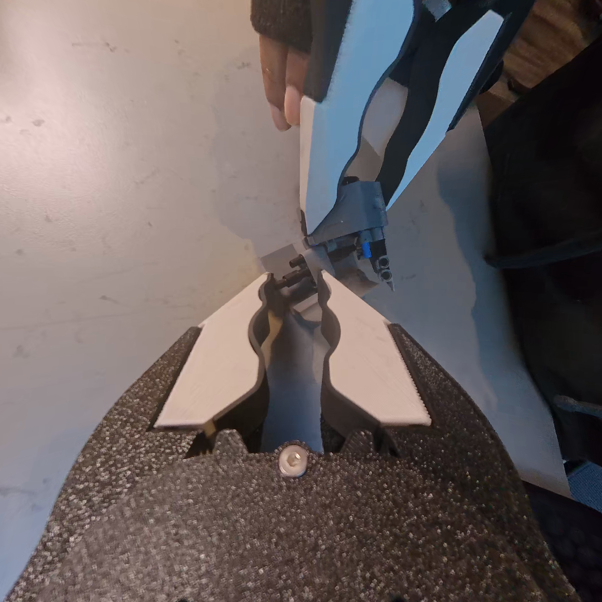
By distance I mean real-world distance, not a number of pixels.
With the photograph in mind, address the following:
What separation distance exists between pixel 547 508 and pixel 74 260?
321mm

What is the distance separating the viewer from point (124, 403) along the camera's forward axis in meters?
0.068

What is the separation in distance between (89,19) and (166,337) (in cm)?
19.9

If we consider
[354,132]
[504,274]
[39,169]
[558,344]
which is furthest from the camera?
[504,274]

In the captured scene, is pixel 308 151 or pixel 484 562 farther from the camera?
pixel 308 151

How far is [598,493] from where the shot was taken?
295mm

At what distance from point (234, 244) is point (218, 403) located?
108 mm

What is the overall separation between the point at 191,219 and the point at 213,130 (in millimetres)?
66

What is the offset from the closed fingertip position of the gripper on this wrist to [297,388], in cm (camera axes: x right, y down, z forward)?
(-0.2, 6.6, -0.5)

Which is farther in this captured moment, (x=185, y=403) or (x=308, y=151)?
(x=308, y=151)

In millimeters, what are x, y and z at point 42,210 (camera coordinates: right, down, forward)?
(-127, -45, 124)

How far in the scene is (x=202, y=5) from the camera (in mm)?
183

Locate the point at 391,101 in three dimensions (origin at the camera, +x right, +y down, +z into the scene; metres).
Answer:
(0.049, -0.109, 0.138)

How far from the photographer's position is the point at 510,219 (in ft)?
0.736

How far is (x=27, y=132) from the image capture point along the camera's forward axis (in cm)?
12.9

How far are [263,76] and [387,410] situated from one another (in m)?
0.155

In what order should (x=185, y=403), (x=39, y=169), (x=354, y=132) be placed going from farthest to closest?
(x=39, y=169)
(x=354, y=132)
(x=185, y=403)

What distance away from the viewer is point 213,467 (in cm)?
5.1

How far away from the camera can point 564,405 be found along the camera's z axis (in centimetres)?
19.4

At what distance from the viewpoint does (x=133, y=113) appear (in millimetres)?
149

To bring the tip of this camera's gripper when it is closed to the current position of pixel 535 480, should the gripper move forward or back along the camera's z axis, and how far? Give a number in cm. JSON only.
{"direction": "forward", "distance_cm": 4.0}

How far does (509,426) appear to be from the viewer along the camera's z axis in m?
0.195

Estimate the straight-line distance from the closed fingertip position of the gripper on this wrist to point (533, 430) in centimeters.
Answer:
22.7

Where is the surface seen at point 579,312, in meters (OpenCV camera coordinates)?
(0.194, 0.008, 0.176)

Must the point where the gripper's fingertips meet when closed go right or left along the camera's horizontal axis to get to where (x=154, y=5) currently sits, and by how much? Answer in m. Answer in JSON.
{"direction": "left", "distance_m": 0.098}

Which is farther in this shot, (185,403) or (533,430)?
(533,430)
